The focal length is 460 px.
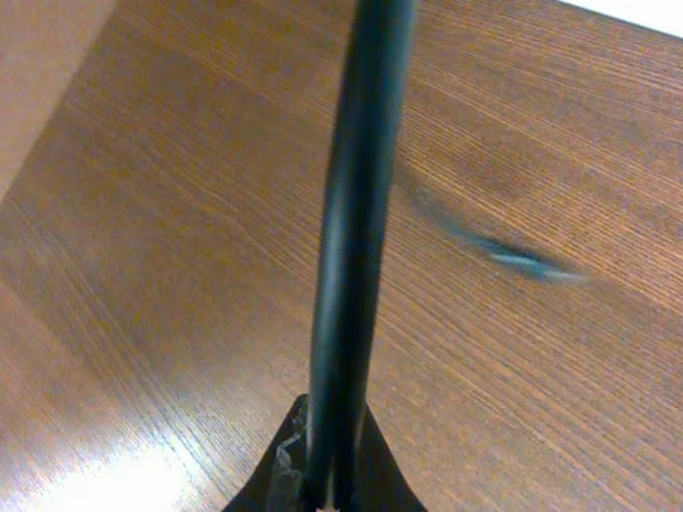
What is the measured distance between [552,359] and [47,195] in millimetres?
465

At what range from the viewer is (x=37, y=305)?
427 mm

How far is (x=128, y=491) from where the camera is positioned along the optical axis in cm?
35.8

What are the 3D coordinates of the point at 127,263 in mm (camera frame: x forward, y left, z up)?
(399, 186, -7)

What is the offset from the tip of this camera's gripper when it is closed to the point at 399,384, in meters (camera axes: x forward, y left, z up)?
(0.205, -0.039, -0.050)

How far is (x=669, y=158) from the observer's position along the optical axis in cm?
27.0

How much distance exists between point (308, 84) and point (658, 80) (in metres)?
0.238

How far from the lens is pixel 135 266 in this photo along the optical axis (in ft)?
1.297

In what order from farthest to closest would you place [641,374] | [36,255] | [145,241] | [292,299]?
1. [36,255]
2. [145,241]
3. [292,299]
4. [641,374]

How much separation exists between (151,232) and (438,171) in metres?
0.246

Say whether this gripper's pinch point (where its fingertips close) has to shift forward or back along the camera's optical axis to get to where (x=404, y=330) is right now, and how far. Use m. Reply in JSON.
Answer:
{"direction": "forward", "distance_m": 0.210}

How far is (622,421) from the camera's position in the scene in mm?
254

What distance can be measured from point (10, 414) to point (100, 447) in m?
0.112

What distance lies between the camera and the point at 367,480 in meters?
0.062

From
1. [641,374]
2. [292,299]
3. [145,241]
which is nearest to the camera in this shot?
[641,374]

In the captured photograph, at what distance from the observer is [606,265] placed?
0.271 m

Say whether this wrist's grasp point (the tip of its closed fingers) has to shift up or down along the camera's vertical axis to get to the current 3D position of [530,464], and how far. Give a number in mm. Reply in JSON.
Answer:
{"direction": "down", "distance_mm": 87}

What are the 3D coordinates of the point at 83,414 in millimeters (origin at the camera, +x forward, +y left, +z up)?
(386, 218, -134)

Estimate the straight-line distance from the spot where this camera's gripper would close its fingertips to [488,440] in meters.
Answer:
0.216

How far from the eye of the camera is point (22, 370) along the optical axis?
0.419 m

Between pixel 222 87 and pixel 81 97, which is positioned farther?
pixel 81 97

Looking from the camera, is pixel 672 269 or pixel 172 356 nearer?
pixel 672 269

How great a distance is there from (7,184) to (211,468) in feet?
1.188

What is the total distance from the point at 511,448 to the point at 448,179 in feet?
0.567

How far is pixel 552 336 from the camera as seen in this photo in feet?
0.900

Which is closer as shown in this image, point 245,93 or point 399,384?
point 399,384

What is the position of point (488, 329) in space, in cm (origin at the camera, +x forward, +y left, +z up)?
(28.8, -9.2, -4.6)
